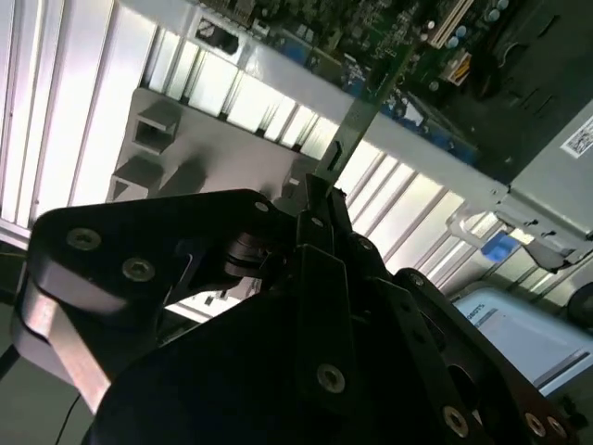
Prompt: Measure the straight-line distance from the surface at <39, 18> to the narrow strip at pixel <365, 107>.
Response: approx. 337 millimeters

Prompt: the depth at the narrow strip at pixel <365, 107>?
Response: approx. 154 millimeters

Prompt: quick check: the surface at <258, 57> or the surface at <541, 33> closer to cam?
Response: the surface at <258, 57>

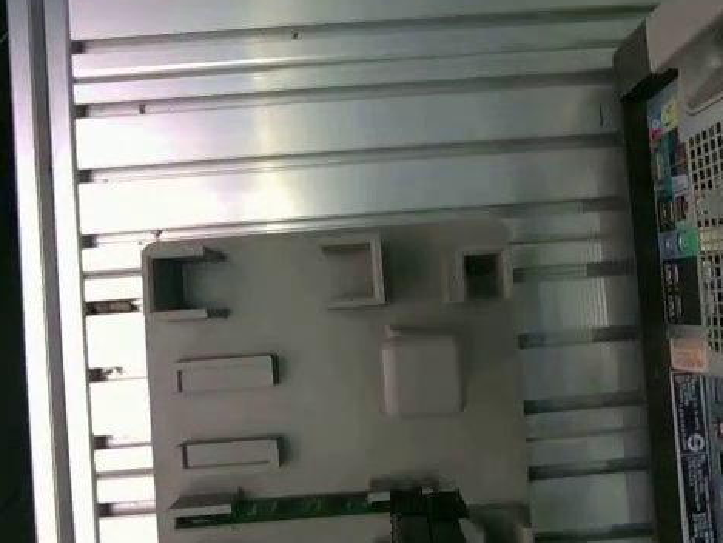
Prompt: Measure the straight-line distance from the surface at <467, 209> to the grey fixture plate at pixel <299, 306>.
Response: approx. 116 millimeters

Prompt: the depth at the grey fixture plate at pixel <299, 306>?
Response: approx. 357 millimeters

